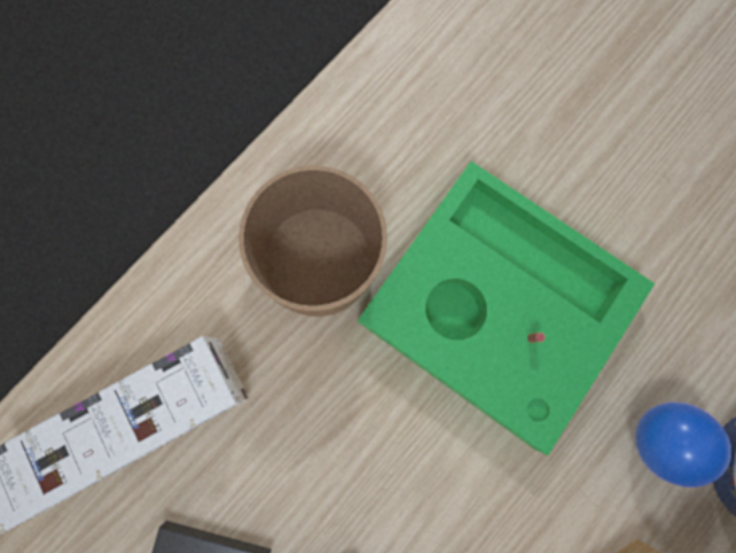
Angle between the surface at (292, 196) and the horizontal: 88 degrees
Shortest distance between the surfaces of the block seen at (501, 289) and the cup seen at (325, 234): 7 mm
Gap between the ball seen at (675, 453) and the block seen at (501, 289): 43 mm
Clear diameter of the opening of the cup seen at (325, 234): 88 mm
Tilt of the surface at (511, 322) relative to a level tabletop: 0 degrees
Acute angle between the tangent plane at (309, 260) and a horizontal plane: 0 degrees
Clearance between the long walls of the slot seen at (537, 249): 40 mm
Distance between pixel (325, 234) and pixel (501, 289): 140 mm
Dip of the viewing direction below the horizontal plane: 81 degrees
